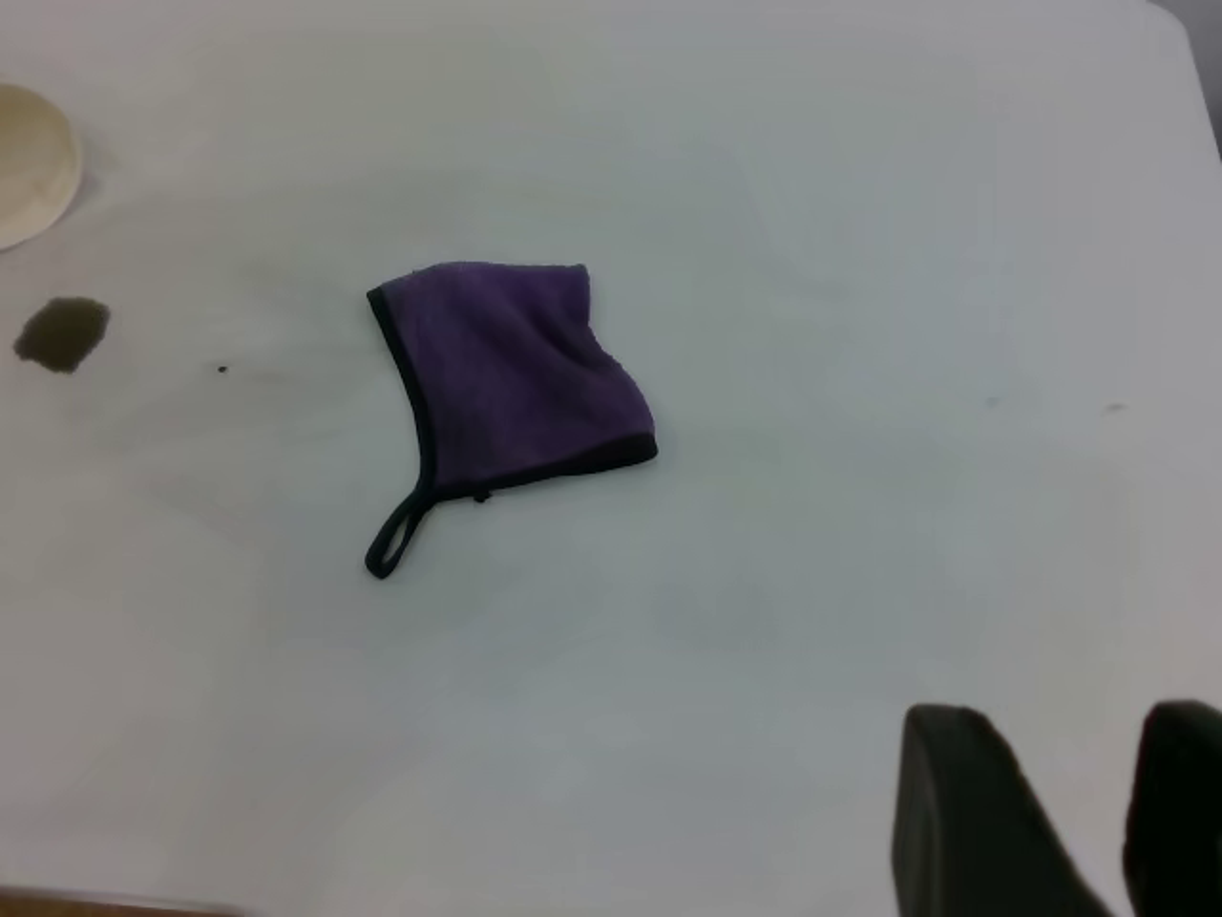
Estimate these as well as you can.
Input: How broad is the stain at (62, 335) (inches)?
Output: 1.6 inches
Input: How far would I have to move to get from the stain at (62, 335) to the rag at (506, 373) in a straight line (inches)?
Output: 8.6 inches
